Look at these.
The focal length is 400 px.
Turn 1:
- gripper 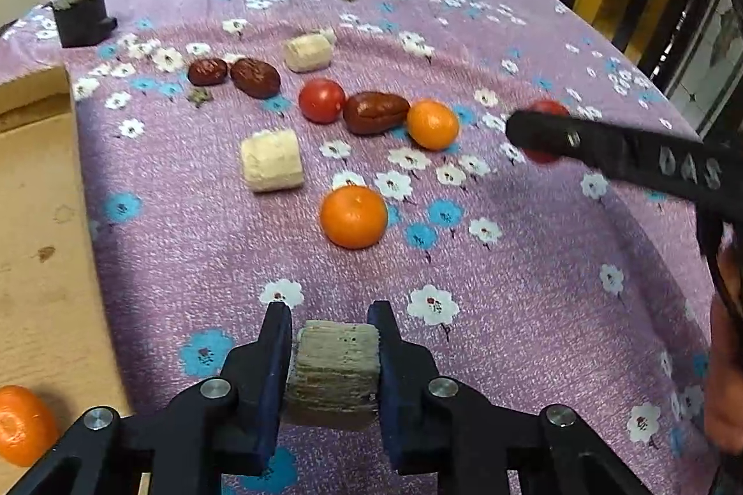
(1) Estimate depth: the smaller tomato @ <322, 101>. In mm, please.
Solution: 250 millimetres.
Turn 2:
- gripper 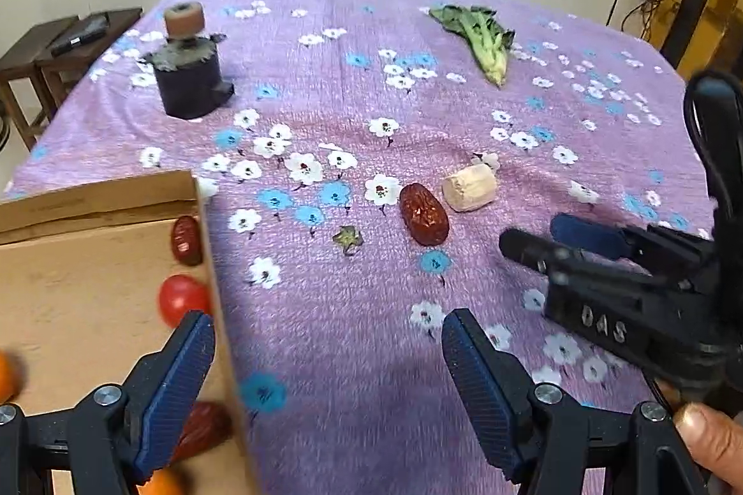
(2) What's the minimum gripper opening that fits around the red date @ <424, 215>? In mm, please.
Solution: 27 millimetres.
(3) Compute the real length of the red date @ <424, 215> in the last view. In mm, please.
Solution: 45 millimetres.
